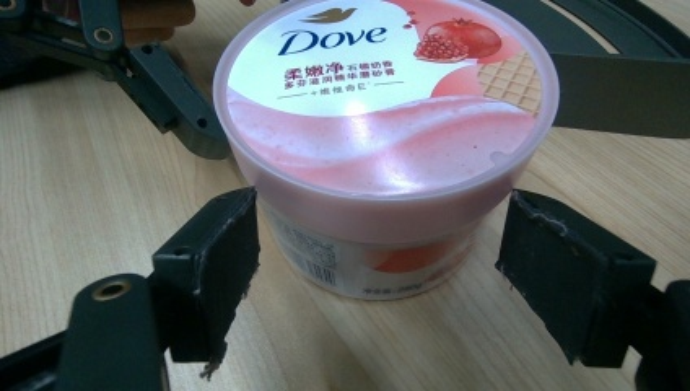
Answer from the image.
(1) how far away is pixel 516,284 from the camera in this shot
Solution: 9.1 centimeters, roughly.
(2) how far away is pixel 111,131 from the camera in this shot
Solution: 19.3 centimeters, roughly.
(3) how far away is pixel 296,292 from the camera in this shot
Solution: 13.8 centimeters, roughly.
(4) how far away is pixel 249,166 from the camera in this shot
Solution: 8.0 centimeters, roughly.
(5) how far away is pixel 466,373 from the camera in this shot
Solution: 11.9 centimeters, roughly.
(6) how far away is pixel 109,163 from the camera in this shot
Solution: 17.9 centimeters, roughly.
